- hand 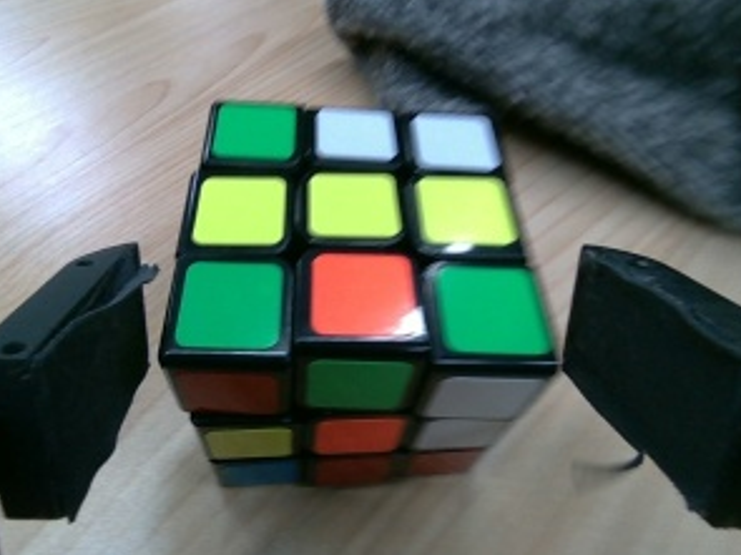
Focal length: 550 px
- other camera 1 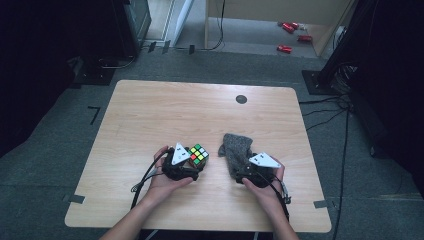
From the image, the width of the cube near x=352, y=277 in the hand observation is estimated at 5.0 cm.
